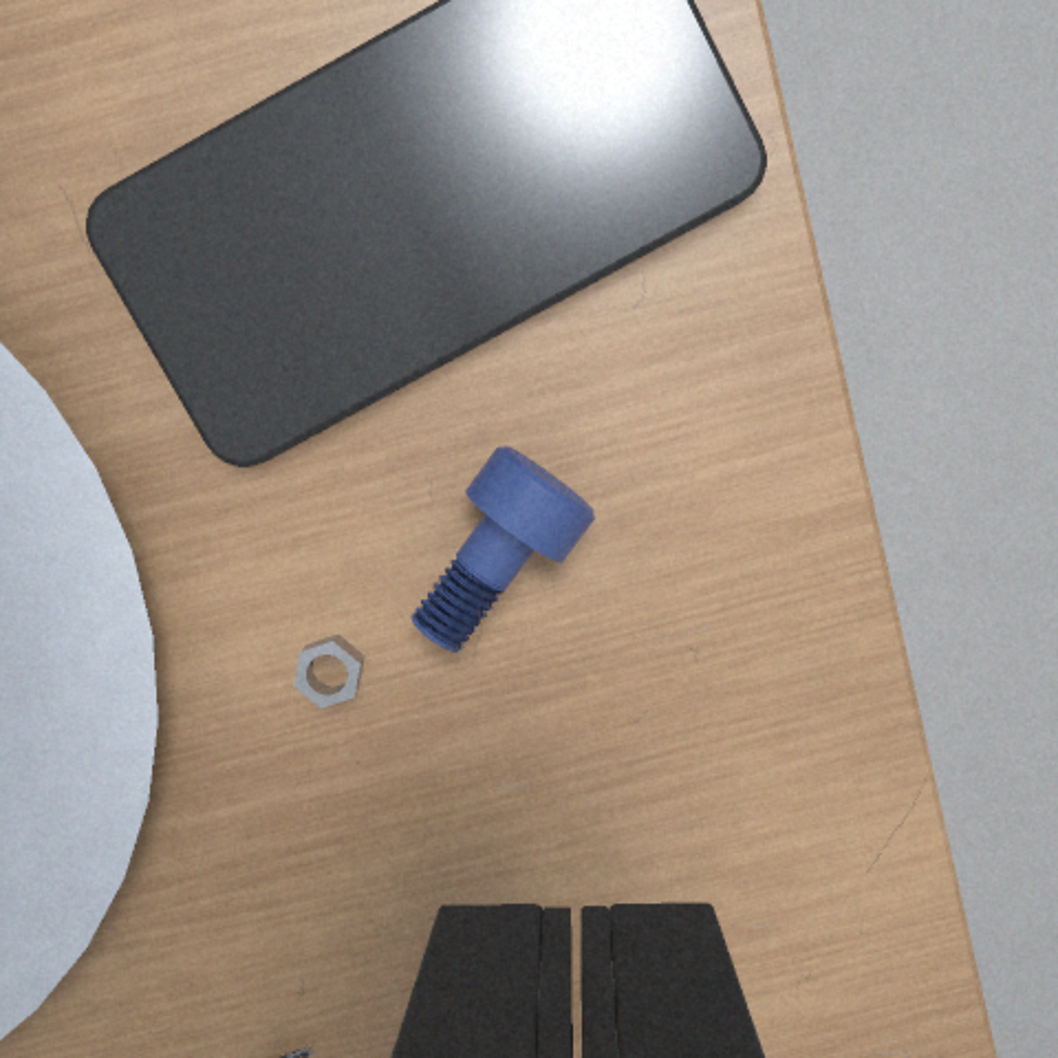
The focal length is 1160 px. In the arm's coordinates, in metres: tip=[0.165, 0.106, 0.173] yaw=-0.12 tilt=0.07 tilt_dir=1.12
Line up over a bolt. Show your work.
Bolt: pixel (501, 543)
Spot straight below the gripper: (555, 576)
Offset right in the image ≈ -0.013 m
Offset up in the image ≈ 0.014 m
Image right, in the arm's axes = (cos(yaw), sin(yaw)) = (cos(-0.12), sin(-0.12)) = (0.993, -0.120)
Image up, in the arm's axes = (-sin(yaw), cos(yaw)) = (0.120, 0.993)
Move = offset right × image right + offset up × image up = -0.013 × (0.993, -0.120) + 0.014 × (0.120, 0.993) = (-0.011, 0.015) m
Target = tip + move = (0.165, 0.106) + (-0.011, 0.015) = (0.154, 0.121) m
Length of the move = √((-0.011)² + 0.015²) = 0.019 m
Lined up to begin with (within 0.02 m)? 0.019 < 0.02, so yes
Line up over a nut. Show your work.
Nut: pixel (316, 686)
Spot straight below the gripper: (555, 576)
Offset right in the image ≈ -0.063 m
Offset up in the image ≈ -0.028 m
Image right, in the arm's axes = (cos(yaw), sin(yaw)) = (cos(-0.12), sin(-0.12)) = (0.993, -0.120)
Image up, in the arm's axes = (-sin(yaw), cos(yaw)) = (0.120, 0.993)
Move = offset right × image right + offset up × image up = -0.063 × (0.993, -0.120) + (-0.028) × (0.120, 0.993) = (-0.066, -0.020) m
Target = tip + move = (0.165, 0.106) + (-0.066, -0.020) = (0.099, 0.086) m
Length of the move = √((-0.066)² + (-0.020)²) = 0.069 m
Lined up to begin with (within 0.02 m)? 0.069 ≥ 0.02, so no
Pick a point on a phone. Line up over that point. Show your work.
Phone: pixel (419, 203)
Spot straight below the gripper: (555, 576)
Offset right in the image ≈ -0.032 m
Offset up in the image ≈ 0.096 m
Image right, in the arm's axes = (cos(yaw), sin(yaw)) = (cos(-0.12), sin(-0.12)) = (0.993, -0.120)
Image up, in the arm's axes = (-sin(yaw), cos(yaw)) = (0.120, 0.993)
Move = offset right × image right + offset up × image up = -0.032 × (0.993, -0.120) + 0.096 × (0.120, 0.993) = (-0.020, 0.099) m
Target = tip + move = (0.165, 0.106) + (-0.020, 0.099) = (0.145, 0.205) m
Length of the move = √((-0.020)² + 0.099²) = 0.101 m
Lined up to begin with (within 0.02 m)? 0.101 ≥ 0.02, so no
